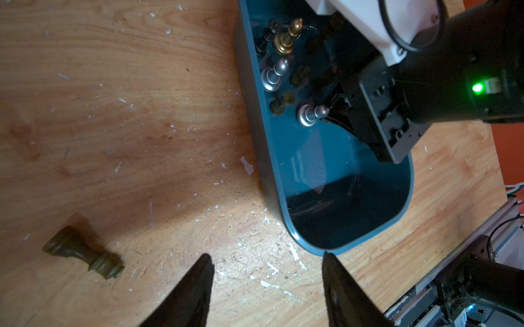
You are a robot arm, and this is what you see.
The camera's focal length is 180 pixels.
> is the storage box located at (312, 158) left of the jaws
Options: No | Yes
No
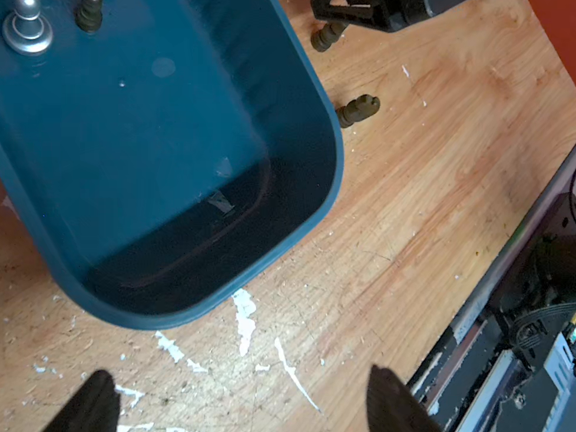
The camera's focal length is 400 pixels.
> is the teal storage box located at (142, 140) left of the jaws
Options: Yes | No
Yes
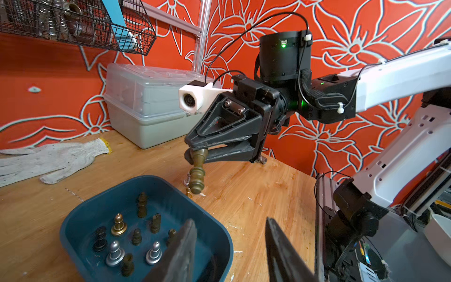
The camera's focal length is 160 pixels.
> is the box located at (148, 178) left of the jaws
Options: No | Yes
Yes
